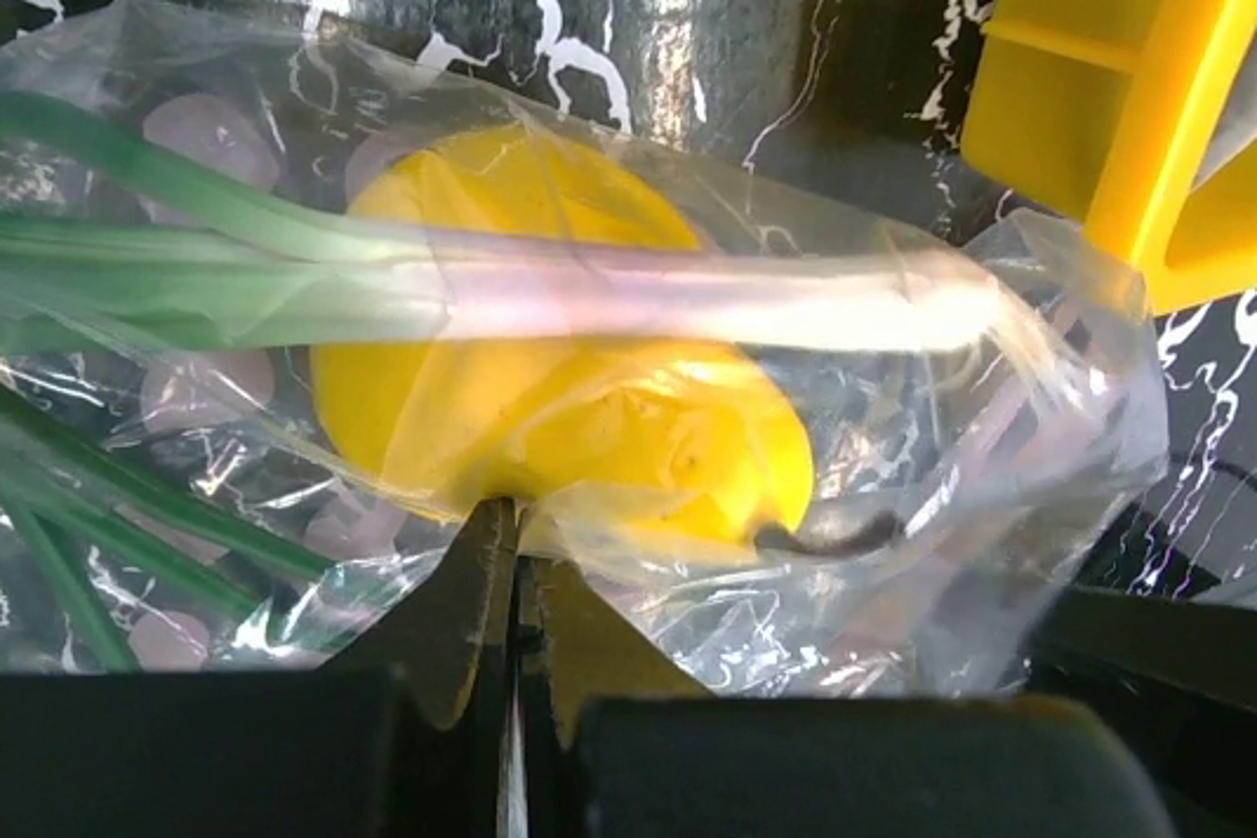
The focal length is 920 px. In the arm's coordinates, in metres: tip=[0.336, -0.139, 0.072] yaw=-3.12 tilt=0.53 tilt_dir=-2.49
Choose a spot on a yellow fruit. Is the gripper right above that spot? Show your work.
Yellow fruit: pixel (664, 439)
Spot straight below the gripper: (403, 360)
Gap right in the image ≈ 0.015 m
Gap up in the image ≈ 0.024 m (measured parallel to the ground, though from here the point appears below the landing spot)
Image right, in the arm's axes = (cos(yaw), sin(yaw)) = (cos(-3.12), sin(-3.12)) = (-1.000, -0.022)
Image up, in the arm's axes = (-sin(yaw), cos(yaw)) = (0.022, -1.000)
Move = gap right × image right + gap up × image up = 0.015 × (-1.000, -0.022) + 0.024 × (0.022, -1.000) = (-0.014, -0.024) m
New position = tip + move = (0.336, -0.139) + (-0.014, -0.024) = (0.322, -0.163) m
Length of the move = √((-0.014)² + (-0.024)²) = 0.028 m
Lined up (within 0.02 m)? 0.028 ≥ 0.02, so no
